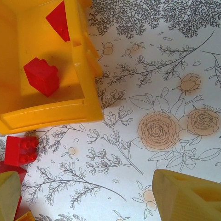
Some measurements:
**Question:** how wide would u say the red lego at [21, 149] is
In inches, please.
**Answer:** 1.5 inches

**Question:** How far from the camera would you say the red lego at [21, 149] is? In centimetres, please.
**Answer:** 19.9 centimetres

